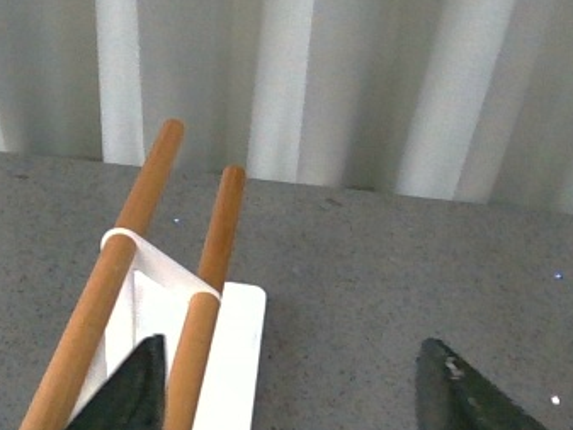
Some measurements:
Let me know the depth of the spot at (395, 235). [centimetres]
I'd say 58.1 centimetres.

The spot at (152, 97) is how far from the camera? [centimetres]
58.6 centimetres from the camera.

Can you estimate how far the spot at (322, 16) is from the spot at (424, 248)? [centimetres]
Roughly 20.5 centimetres in a straight line.

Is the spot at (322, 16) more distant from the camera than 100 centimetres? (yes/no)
no

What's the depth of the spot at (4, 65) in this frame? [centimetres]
Roughly 58.7 centimetres.

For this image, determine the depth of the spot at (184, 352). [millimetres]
Around 281 millimetres.

